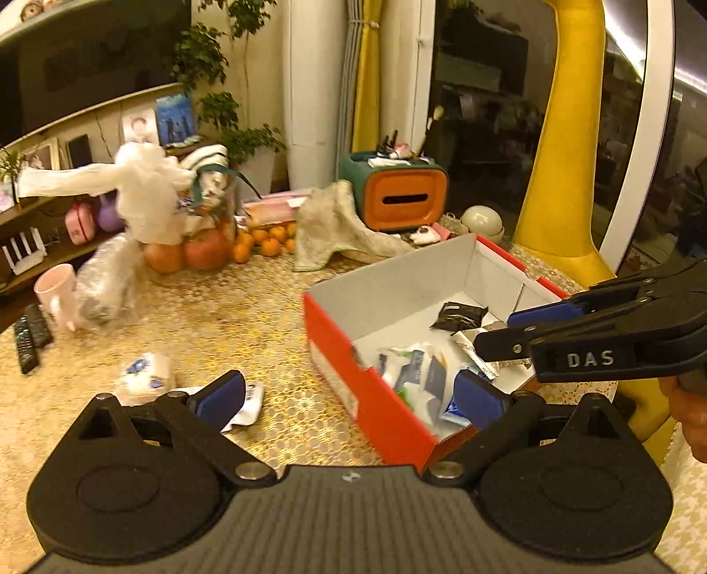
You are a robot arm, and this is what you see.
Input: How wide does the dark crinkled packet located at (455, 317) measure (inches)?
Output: Probably around 1.5 inches.
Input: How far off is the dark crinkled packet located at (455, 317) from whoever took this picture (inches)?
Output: The depth is 17.0 inches.
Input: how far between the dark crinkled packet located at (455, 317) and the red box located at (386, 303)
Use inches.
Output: Estimated: 3.8 inches.
